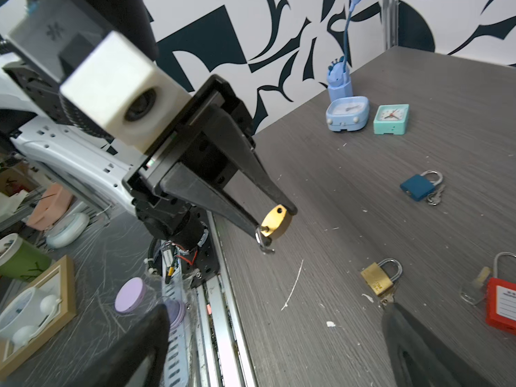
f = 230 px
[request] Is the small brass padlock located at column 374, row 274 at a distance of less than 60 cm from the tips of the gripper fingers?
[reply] yes
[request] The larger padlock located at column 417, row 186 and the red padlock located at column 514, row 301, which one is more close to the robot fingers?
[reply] Of the two candidates, the larger padlock located at column 417, row 186 and the red padlock located at column 514, row 301, the one nearest the TCP is the red padlock.
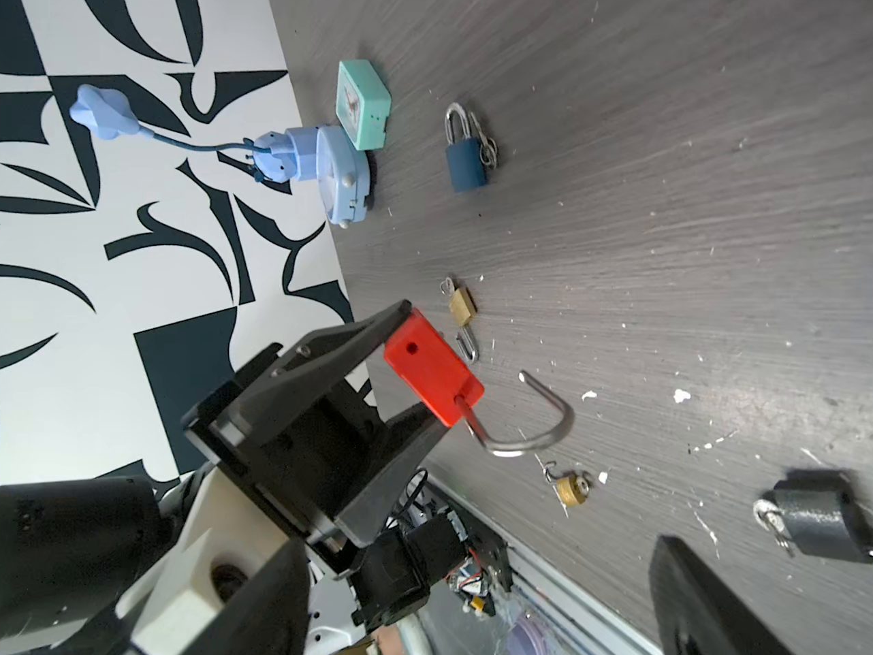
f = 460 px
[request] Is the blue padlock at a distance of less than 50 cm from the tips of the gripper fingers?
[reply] yes
